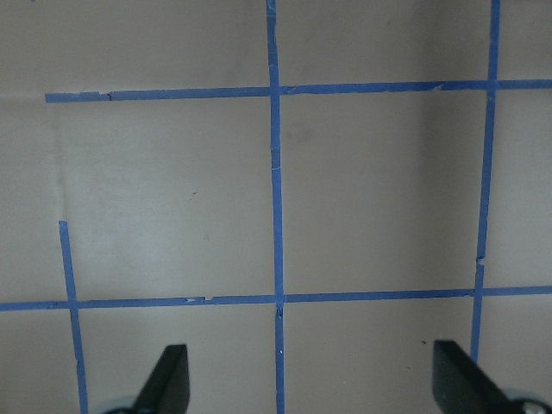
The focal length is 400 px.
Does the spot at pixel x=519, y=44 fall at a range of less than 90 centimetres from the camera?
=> Yes.
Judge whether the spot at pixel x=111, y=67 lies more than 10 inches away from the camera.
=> Yes.
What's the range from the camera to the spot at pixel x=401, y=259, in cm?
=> 47 centimetres.
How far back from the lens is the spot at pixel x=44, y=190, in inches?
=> 18 inches.
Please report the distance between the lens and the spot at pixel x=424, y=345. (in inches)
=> 19 inches.
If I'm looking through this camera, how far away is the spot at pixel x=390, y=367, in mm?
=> 499 millimetres.
